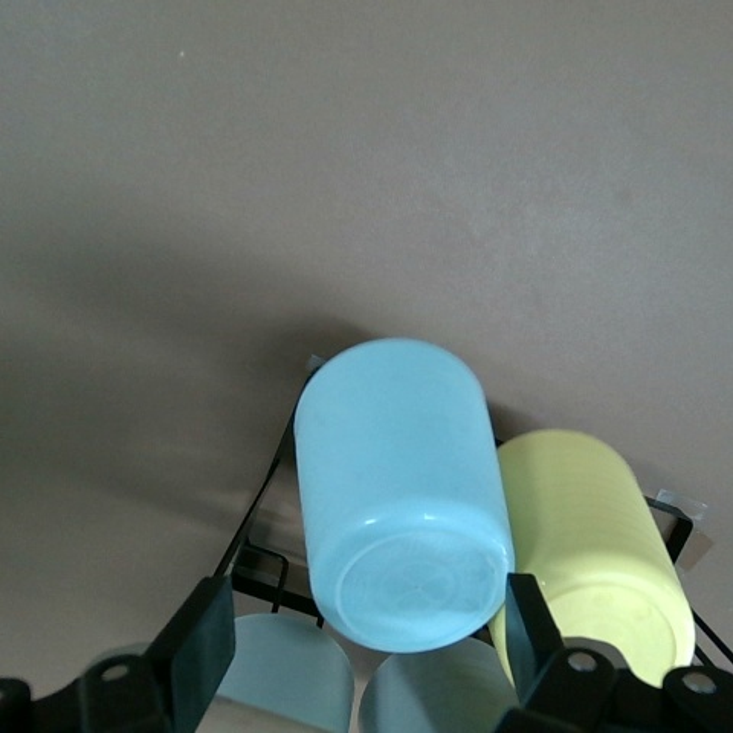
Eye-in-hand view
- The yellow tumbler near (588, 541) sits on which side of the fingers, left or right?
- right
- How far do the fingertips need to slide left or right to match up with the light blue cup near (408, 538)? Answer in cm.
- right 1.0cm
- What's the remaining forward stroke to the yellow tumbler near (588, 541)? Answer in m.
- roughly 0.006m
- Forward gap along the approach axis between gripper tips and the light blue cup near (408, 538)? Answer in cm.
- roughly 0.6cm
